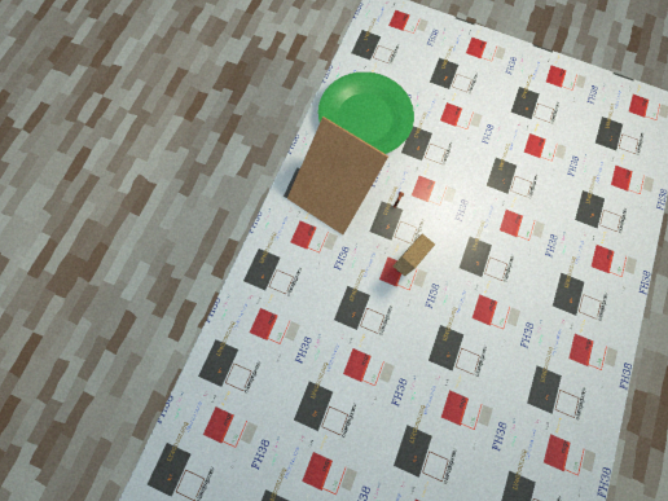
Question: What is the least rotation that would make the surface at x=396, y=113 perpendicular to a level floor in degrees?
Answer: 71 degrees

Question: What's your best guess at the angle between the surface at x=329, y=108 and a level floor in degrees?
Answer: 22 degrees

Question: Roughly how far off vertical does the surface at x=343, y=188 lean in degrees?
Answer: 39 degrees

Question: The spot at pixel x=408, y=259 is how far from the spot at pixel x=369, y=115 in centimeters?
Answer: 36.3 cm

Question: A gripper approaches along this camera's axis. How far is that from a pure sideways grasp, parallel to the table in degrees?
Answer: 76 degrees

